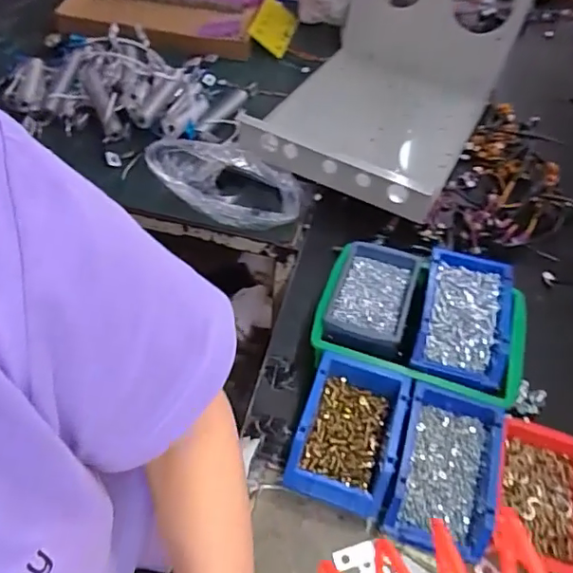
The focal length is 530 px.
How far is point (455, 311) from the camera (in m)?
0.62
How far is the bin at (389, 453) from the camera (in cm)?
59.9
